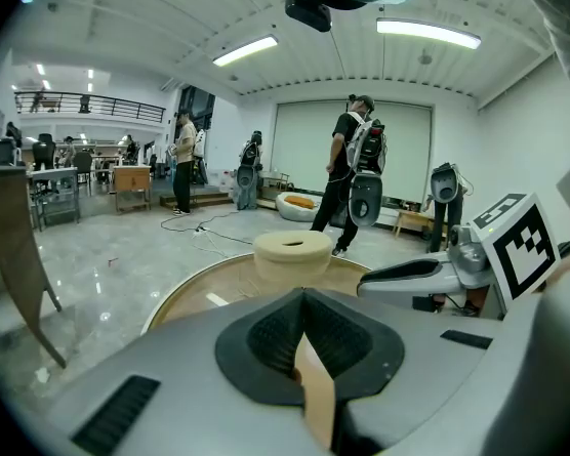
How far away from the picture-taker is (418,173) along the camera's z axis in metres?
2.259

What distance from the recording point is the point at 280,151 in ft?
11.601

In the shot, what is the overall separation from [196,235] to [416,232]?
3652 mm

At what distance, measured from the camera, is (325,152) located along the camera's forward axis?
3047 millimetres

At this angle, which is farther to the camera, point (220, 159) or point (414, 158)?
point (220, 159)

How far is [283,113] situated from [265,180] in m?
1.786

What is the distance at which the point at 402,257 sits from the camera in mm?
1585

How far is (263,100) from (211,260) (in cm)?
395.3

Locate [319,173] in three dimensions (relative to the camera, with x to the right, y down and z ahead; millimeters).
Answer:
(758, -1217, 3246)

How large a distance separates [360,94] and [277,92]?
1970 millimetres

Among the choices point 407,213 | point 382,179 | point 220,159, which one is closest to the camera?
point 407,213

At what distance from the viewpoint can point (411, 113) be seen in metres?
1.962

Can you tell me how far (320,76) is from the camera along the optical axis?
2.246 meters

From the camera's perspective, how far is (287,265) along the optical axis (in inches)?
13.50

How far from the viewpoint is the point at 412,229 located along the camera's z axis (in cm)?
239.1

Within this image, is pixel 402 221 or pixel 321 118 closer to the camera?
pixel 402 221

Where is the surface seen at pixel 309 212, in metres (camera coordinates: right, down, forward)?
(0.406, -0.260, 2.568)

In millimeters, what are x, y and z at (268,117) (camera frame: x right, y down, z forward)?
(-472, -2710, 3257)

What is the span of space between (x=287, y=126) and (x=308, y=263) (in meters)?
3.883

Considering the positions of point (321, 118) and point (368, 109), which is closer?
point (368, 109)

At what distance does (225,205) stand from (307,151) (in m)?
2.228

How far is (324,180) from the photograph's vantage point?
3.236 metres

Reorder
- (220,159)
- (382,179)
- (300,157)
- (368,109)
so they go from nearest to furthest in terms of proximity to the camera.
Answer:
(368,109) → (382,179) → (300,157) → (220,159)
